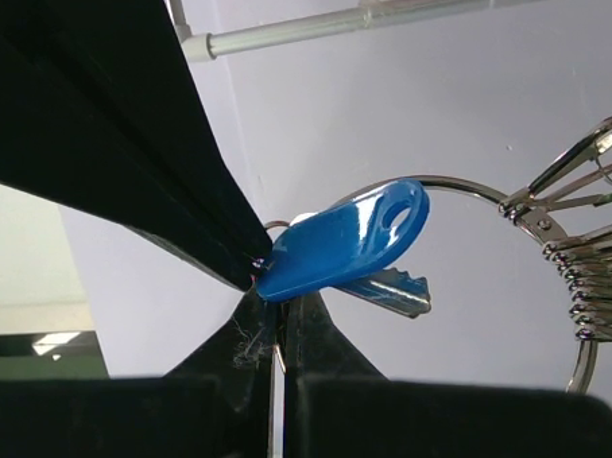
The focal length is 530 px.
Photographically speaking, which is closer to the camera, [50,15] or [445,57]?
[50,15]

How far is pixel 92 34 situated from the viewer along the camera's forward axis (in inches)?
3.37

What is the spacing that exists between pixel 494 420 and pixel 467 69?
2.213ft

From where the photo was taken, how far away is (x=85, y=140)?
0.290 feet

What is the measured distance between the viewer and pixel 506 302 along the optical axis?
0.73 meters

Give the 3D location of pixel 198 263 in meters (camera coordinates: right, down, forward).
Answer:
(-0.023, 0.007, 0.113)

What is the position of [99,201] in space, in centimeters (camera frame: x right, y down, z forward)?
(-3.7, -0.5, 9.3)

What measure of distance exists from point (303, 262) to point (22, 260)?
1065 mm

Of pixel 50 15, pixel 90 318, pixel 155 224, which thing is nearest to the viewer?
pixel 50 15

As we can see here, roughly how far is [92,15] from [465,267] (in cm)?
69.4

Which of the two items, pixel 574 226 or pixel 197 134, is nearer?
pixel 197 134

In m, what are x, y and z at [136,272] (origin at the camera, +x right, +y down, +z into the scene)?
(-0.283, 0.073, 0.873)

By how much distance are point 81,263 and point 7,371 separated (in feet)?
1.46

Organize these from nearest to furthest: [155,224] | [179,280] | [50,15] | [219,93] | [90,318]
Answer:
[50,15]
[155,224]
[219,93]
[179,280]
[90,318]

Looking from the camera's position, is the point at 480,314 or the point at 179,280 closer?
the point at 480,314

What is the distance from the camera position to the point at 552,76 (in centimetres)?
63.0

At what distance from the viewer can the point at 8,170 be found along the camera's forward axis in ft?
0.27

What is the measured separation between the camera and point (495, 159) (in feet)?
2.21

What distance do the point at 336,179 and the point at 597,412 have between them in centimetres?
70.4

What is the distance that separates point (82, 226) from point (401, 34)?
58.3 centimetres

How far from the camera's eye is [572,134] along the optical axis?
644mm

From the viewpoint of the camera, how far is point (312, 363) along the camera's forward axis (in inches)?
3.36

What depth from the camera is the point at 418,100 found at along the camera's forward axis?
0.67 metres
